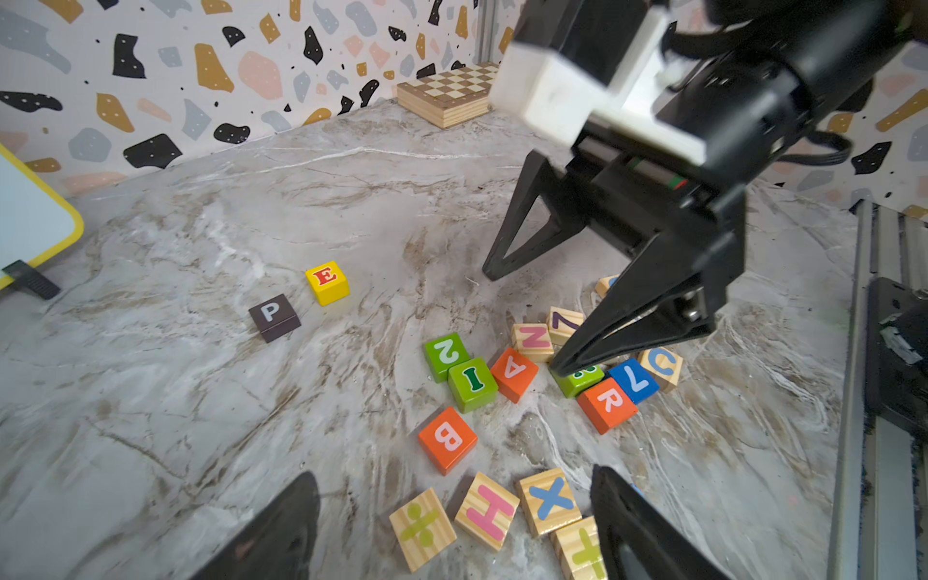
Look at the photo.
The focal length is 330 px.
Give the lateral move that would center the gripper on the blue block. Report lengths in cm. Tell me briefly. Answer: 14.1 centimeters to the right, roughly.
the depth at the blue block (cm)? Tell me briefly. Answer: Around 25.8 centimeters.
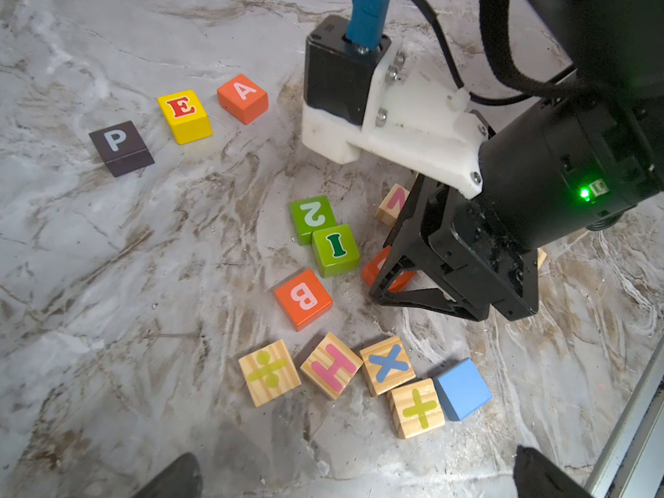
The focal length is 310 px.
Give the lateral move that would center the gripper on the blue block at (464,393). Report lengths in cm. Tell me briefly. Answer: 7.0 centimeters to the right, roughly.
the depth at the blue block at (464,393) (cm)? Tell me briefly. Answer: Around 21.3 centimeters.
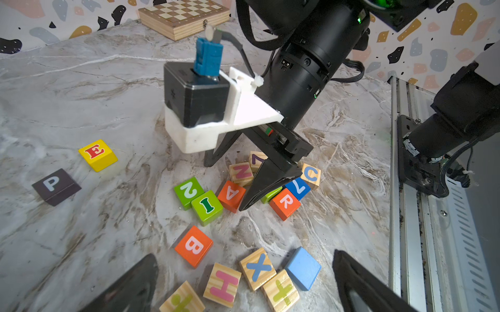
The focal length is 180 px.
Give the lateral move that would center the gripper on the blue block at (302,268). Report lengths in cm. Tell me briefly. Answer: 6.2 centimeters to the right, roughly.
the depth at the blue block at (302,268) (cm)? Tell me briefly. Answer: Around 19.5 centimeters.
